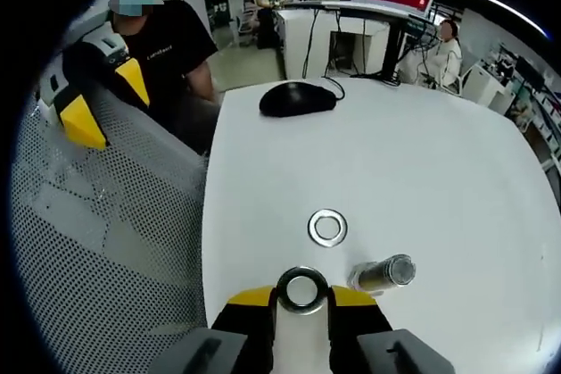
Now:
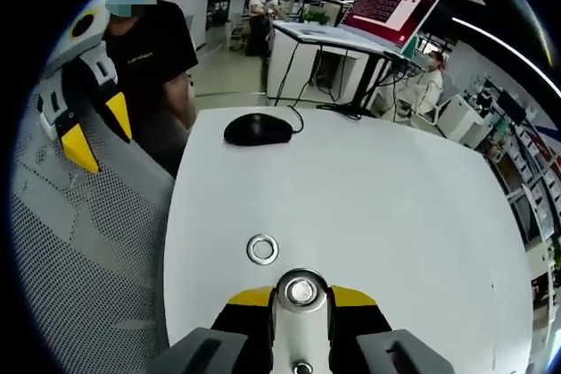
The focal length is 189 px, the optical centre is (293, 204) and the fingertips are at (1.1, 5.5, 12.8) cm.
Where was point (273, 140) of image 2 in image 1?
[315, 108]
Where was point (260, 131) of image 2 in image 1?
[300, 98]
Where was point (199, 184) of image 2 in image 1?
[238, 160]
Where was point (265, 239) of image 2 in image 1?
[329, 216]
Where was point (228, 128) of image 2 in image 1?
[263, 99]
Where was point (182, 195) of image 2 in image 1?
[218, 175]
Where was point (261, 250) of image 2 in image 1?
[326, 229]
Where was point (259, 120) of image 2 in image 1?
[296, 88]
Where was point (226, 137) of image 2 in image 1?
[262, 109]
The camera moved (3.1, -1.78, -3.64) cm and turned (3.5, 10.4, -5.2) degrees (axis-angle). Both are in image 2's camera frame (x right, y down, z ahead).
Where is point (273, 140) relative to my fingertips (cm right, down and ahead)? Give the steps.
Same point in image 1: (315, 108)
Lens distortion: too large to triangulate
Depth ≈ 29.0 cm
Right of the camera ≈ -3.2 cm
Down from the camera ≈ -10.3 cm
Offset = (right, down, depth) − fingertips = (-3.2, -10.3, 29.0) − (1.1, 5.5, 12.8) = (-4.3, -15.8, 16.2) cm
Between the fingers? no
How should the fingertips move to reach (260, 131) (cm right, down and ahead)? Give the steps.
Same point in image 1: (300, 98)
Lens distortion: too large to triangulate
Depth ≈ 27.8 cm
Right of the camera ≈ -5.1 cm
Down from the camera ≈ -11.5 cm
Offset = (right, down, depth) − fingertips = (-5.1, -11.5, 27.8) − (1.1, 5.5, 12.8) = (-6.2, -17.0, 15.0) cm
Between the fingers? no
